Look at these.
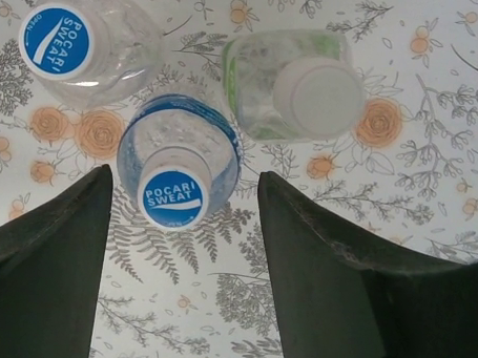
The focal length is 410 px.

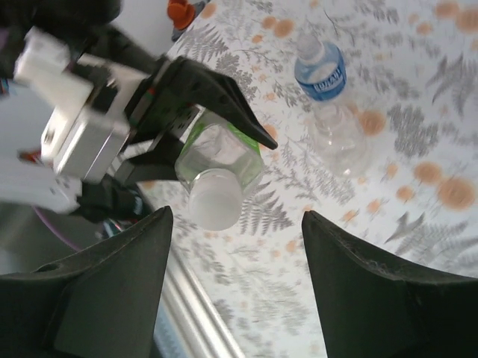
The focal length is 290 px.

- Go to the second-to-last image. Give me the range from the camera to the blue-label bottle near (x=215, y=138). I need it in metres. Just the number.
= 0.194
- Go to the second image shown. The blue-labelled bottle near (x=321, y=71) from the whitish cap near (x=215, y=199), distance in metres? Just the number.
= 0.262
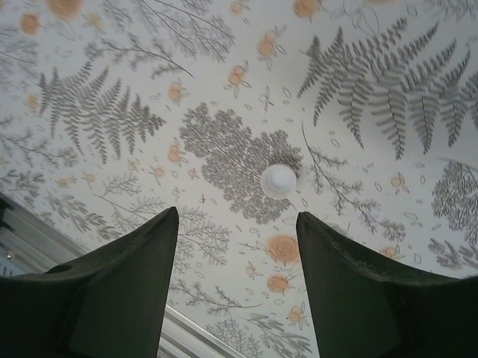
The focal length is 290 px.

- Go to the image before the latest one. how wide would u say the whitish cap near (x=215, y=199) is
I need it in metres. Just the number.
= 0.032
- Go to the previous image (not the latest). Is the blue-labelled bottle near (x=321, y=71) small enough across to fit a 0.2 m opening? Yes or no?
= yes
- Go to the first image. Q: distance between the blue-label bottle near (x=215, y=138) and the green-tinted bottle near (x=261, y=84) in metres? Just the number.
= 0.034
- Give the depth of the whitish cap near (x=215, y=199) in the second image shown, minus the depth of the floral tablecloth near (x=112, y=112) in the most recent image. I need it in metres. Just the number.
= -0.132
